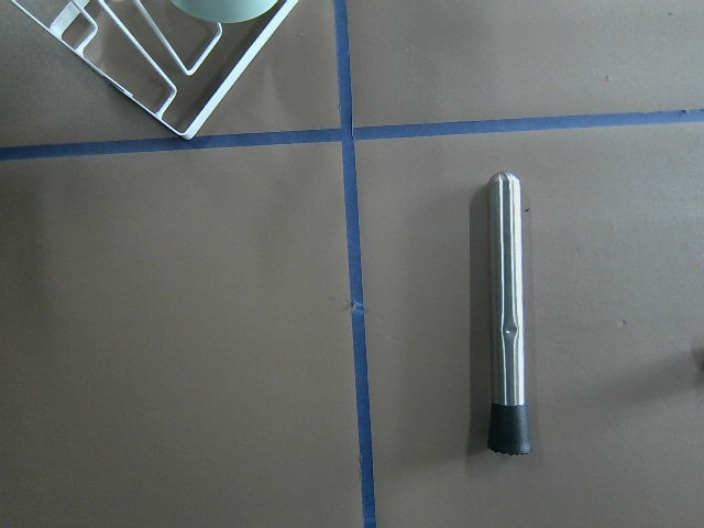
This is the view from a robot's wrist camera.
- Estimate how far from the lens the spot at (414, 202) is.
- 39.8 cm
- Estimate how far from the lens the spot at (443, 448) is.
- 39.7 cm
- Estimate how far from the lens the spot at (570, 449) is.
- 39.8 cm
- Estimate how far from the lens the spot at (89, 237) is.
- 39.3 cm
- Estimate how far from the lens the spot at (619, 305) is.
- 39.9 cm
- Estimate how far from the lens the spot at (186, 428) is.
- 39.4 cm
